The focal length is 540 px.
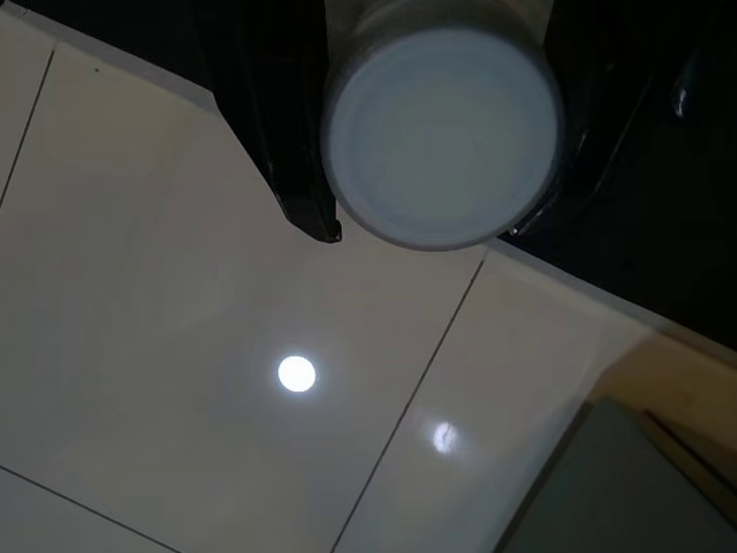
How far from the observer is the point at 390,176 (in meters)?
0.07

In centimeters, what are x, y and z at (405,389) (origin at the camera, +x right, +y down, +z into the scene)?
(5.1, 15.4, 72.6)

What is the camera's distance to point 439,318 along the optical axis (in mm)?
706

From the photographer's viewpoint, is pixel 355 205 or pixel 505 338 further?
pixel 505 338

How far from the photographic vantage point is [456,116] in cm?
7.0

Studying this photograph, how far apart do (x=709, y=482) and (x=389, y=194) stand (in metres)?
0.52

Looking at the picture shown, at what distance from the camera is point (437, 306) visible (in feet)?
2.31

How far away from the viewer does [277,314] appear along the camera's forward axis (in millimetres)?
721

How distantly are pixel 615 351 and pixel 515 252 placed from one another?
190mm

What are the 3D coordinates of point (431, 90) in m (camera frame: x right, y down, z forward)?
(0.008, -0.024, 0.068)

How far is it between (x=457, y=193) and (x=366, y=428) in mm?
699

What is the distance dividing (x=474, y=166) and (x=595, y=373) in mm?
706

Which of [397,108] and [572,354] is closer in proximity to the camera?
[397,108]

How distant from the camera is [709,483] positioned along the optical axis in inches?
17.71

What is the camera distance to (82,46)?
67.7 centimetres

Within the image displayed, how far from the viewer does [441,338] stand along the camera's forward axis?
0.71 m

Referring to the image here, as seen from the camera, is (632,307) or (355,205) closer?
(355,205)

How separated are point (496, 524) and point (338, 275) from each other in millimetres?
420

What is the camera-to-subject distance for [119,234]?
721 millimetres

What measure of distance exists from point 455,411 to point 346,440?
0.517ft

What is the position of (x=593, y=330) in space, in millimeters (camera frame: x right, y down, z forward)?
(297, 71, 694)
